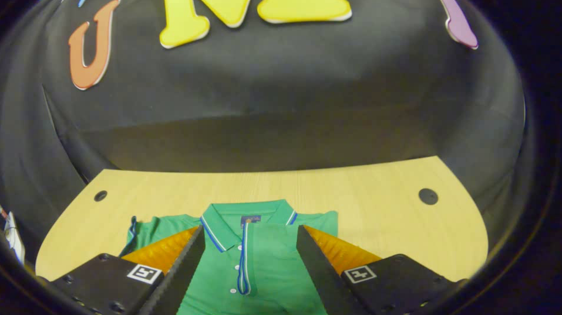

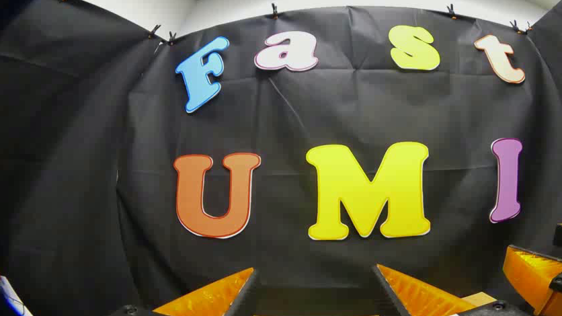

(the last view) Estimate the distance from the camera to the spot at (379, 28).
About 21.7 inches.
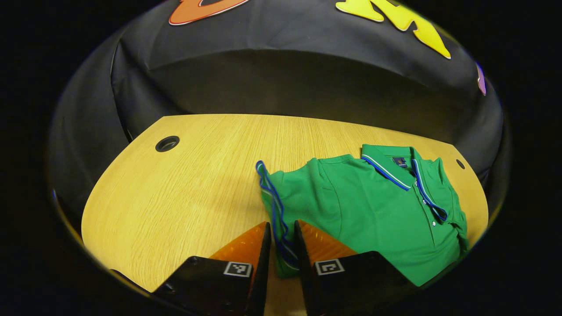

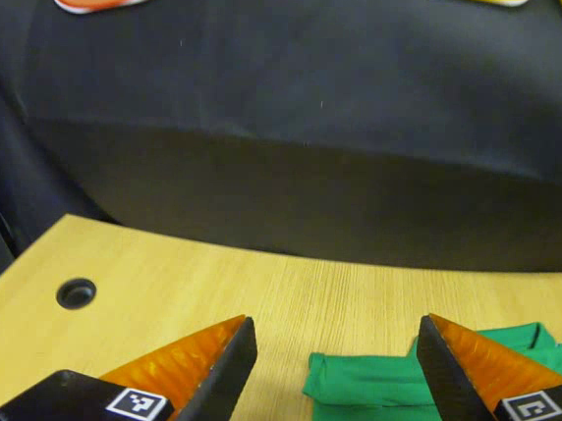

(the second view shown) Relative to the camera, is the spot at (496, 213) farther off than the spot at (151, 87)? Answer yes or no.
No.
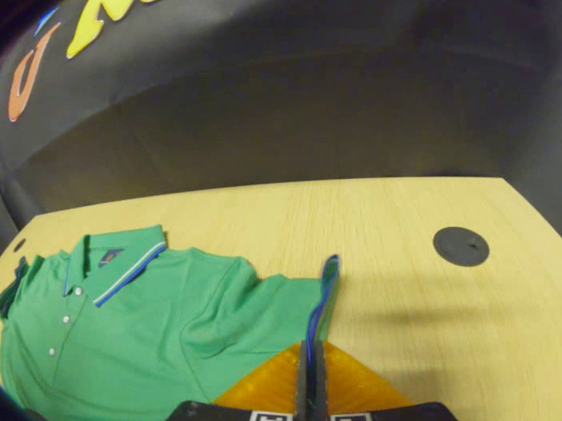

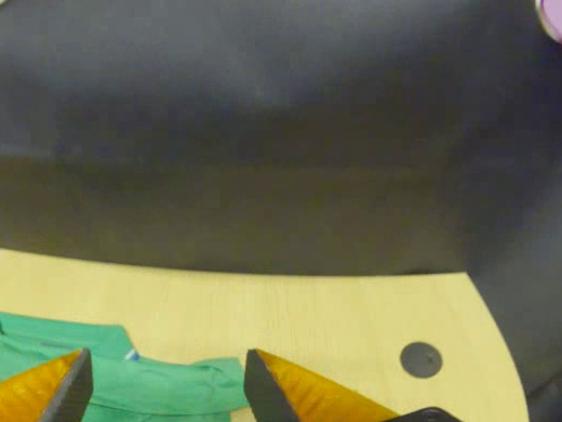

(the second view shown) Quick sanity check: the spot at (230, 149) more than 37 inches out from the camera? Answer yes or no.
No.
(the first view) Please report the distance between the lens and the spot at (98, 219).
About 9.9 inches.
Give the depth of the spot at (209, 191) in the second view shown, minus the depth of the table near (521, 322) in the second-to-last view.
18.7 inches.
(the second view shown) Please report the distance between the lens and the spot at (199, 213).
About 22.1 inches.
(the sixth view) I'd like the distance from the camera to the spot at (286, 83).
About 9.6 inches.
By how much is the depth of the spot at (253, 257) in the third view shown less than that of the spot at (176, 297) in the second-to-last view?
5.1 inches.
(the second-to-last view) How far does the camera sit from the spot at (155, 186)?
About 14.0 inches.
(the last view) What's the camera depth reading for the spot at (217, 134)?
About 10.3 inches.
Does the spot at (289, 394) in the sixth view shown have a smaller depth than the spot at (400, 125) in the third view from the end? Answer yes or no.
Yes.
